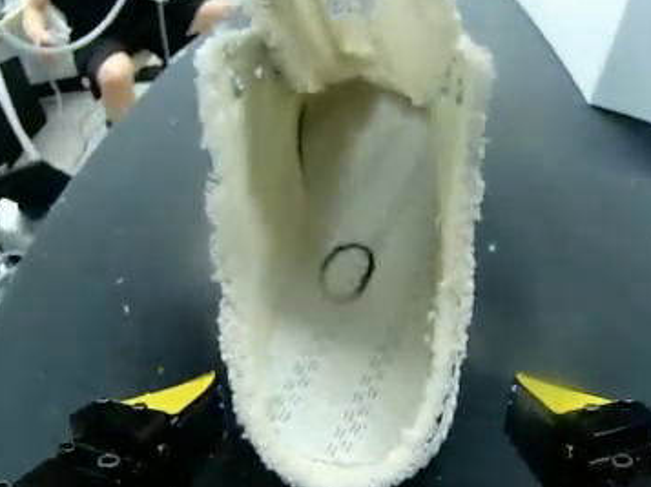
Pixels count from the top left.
What's the straight distance from the dark worktop at (640, 238) over to pixel (137, 132)? Report lengths in centimeters. No need to be exact.
=> 35 cm
I want to know how far the dark worktop at (640, 238) is from the camera. Report lengths in centimeters. No need to be exact.
=> 18 cm
Tell which is farther away: pixel (438, 68) or the shoe at (341, 179).
=> the shoe at (341, 179)
Estimate the distance that separates pixel (68, 354) and pixel (593, 369). Report lengths in centimeters. No need to be exact.
=> 25 cm
